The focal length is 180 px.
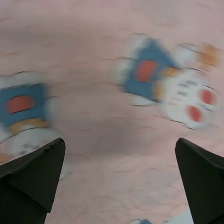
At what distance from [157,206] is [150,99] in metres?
0.15

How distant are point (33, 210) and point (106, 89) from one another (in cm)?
13.3

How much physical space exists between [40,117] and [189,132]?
0.582 feet

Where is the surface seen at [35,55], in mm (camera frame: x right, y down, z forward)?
(-75, -57, 186)

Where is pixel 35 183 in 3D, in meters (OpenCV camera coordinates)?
(-0.040, 0.038, 0.099)

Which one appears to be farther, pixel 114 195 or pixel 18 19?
pixel 114 195

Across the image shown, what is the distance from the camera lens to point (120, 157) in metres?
0.23

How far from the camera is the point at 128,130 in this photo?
0.22 m

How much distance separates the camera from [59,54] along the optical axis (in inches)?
7.37

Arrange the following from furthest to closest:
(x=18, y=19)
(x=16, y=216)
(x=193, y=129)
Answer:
(x=193, y=129), (x=18, y=19), (x=16, y=216)

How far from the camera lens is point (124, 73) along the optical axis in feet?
0.65

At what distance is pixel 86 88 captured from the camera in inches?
7.81

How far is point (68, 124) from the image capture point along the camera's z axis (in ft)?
0.68

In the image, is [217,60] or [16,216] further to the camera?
[217,60]

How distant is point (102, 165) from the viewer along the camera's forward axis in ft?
0.74

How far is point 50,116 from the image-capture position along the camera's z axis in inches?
8.04

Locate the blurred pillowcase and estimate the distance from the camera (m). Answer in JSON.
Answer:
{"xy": [111, 140], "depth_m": 0.218}

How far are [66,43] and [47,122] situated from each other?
0.279 feet
